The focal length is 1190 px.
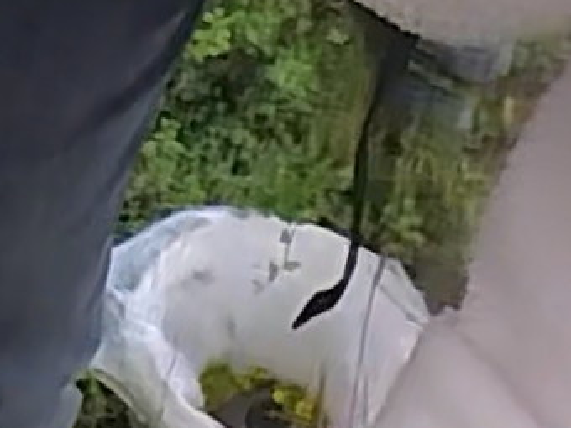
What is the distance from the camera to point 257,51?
1345 mm

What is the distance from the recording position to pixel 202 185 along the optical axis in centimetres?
128.9

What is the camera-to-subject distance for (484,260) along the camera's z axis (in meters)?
0.279

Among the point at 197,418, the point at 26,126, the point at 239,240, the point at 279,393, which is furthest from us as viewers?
the point at 279,393

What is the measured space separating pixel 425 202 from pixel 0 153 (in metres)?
0.480

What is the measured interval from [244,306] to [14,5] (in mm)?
535

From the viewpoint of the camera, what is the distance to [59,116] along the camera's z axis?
0.561 metres

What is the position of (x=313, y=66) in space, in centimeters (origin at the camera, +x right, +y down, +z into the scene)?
(3.1, -16.8, 135.5)

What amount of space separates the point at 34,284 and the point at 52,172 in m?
0.058

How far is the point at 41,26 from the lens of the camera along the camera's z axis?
54.8 centimetres

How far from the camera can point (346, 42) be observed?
0.981 meters

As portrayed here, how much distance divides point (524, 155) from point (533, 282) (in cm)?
3.1

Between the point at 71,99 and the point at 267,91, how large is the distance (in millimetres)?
782

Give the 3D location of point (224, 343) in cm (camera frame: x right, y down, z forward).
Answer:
(-5.4, 11.1, 104.6)

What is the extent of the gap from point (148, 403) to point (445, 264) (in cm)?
25.5

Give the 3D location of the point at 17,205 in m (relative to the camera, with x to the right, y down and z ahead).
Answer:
(-0.126, -0.003, 0.552)

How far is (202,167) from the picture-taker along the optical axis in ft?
4.242

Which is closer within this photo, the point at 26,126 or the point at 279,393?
the point at 26,126

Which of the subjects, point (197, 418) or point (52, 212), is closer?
point (52, 212)

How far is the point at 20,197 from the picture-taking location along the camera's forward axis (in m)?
0.553

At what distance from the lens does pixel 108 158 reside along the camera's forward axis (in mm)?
599

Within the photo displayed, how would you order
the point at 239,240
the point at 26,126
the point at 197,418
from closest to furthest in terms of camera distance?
the point at 26,126 < the point at 197,418 < the point at 239,240
